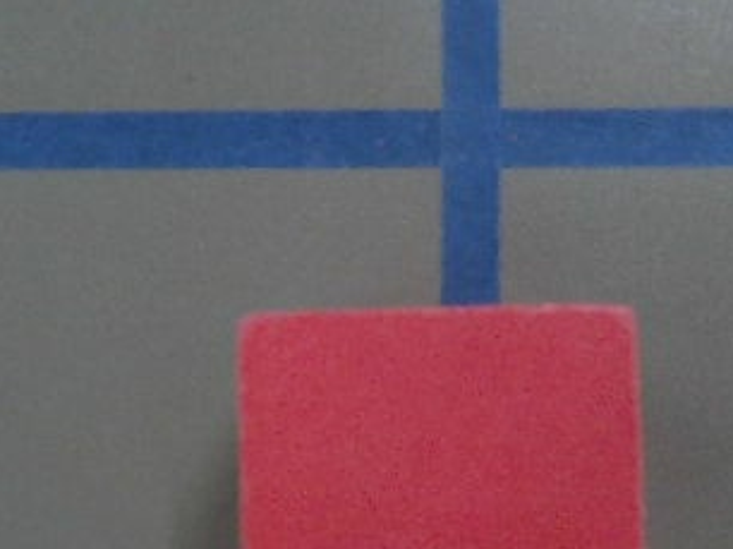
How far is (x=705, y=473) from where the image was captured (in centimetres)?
18.5

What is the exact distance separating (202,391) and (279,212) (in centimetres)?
3.4

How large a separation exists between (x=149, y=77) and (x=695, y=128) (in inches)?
3.73

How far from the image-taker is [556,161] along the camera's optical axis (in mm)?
192

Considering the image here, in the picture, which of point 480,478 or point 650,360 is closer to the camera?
point 480,478

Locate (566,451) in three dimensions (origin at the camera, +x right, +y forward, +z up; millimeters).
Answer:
(25, 137, -22)

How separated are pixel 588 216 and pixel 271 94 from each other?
5.9 cm

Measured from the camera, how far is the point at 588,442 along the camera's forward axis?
0.137 m

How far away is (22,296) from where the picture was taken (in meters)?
0.194

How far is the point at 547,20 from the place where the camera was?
0.195 metres

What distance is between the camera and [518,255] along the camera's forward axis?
190 mm

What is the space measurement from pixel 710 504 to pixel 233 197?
9.7 cm

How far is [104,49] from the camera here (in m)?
0.198

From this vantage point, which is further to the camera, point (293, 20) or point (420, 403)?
point (293, 20)

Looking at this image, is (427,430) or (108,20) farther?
(108,20)

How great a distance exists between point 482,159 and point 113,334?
0.232ft

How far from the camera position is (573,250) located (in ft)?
0.623

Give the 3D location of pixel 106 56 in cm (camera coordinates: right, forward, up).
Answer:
(-4.6, 19.8, 3.8)

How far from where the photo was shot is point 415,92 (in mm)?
195

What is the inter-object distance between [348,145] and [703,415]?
7.6cm

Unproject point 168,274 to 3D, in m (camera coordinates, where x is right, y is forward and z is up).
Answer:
(-0.034, 0.193, 0.000)
